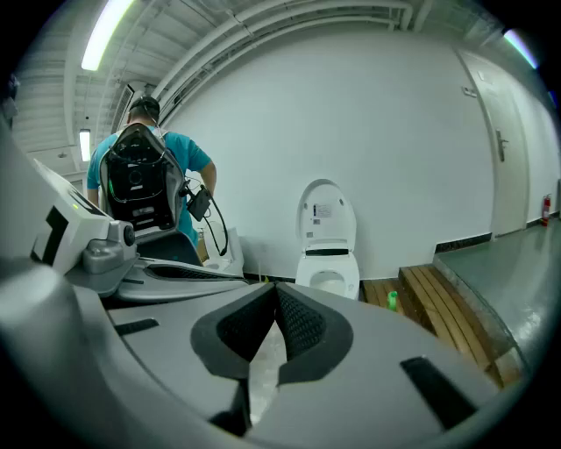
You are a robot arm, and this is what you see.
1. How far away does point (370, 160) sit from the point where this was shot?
~77.0 centimetres
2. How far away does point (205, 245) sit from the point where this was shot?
~130.8 centimetres
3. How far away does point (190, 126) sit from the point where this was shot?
~125.7 centimetres
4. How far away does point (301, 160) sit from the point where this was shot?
~94.8 centimetres
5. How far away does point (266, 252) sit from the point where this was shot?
~126.9 centimetres
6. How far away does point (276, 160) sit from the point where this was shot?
~101.8 centimetres
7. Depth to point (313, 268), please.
~82.5 centimetres
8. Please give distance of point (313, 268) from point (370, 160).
~85.4 centimetres
